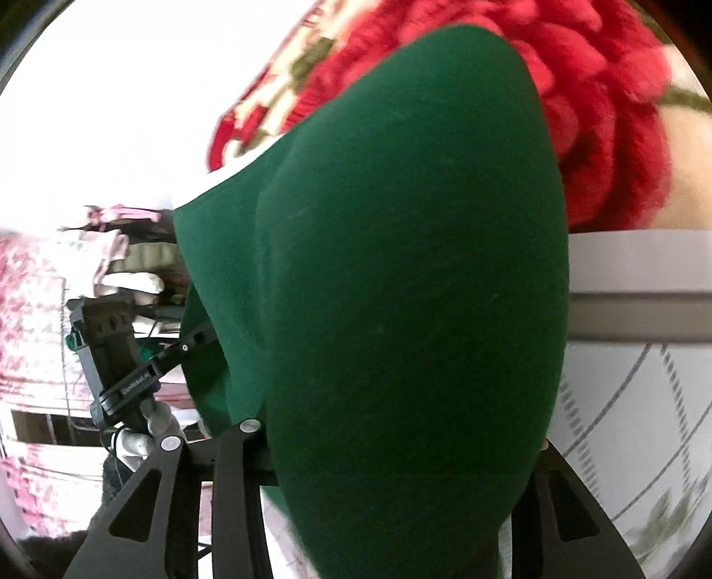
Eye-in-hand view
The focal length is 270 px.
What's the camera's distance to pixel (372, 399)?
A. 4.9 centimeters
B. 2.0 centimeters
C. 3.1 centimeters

A. 4.9 centimeters

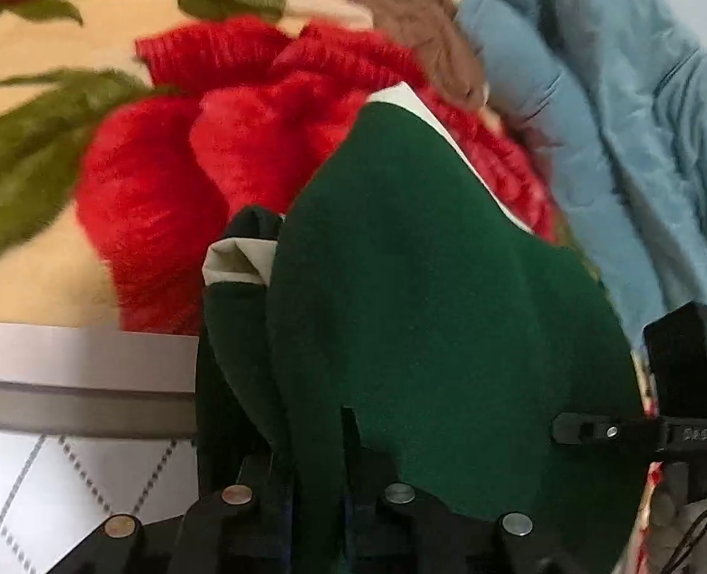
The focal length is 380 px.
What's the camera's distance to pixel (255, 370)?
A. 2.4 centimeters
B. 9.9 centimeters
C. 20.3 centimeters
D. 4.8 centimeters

B. 9.9 centimeters

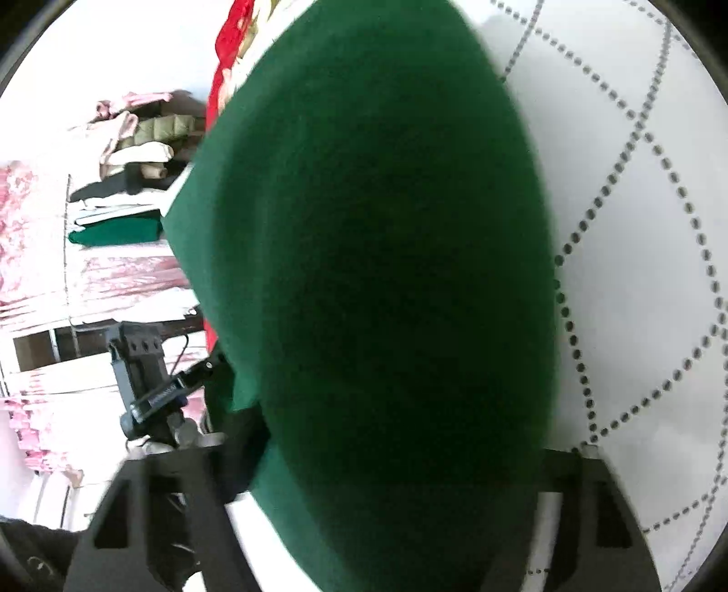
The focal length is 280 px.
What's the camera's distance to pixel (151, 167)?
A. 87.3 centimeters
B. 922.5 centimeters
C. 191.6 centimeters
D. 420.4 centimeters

A. 87.3 centimeters

